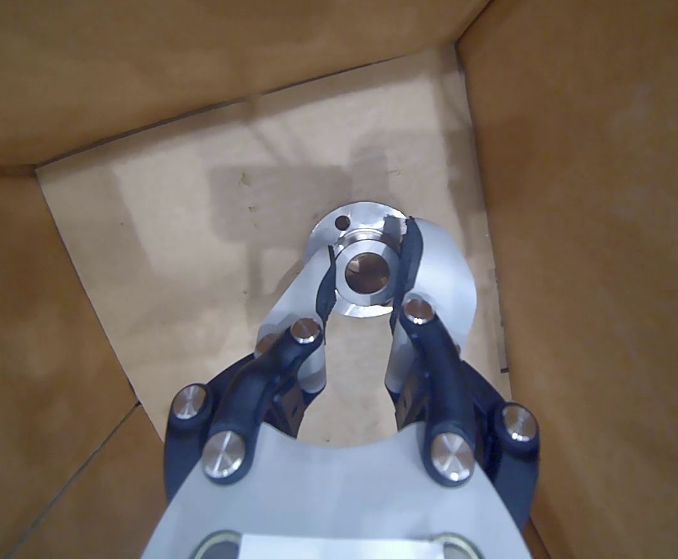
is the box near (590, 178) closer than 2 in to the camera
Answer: No.
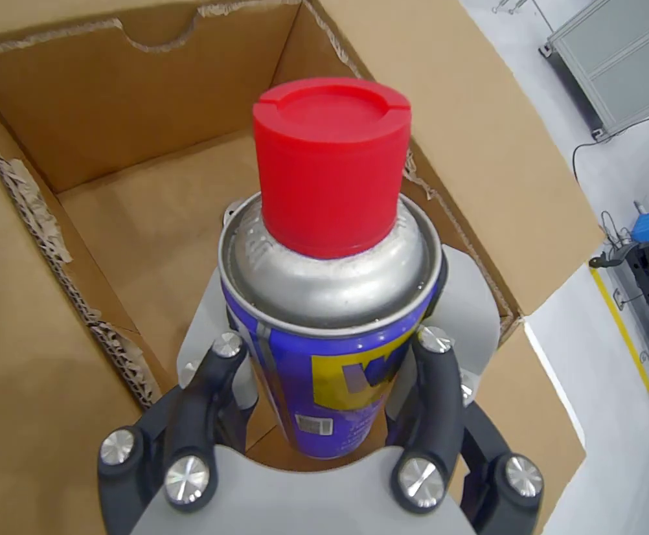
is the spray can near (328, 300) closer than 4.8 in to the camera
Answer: Yes.
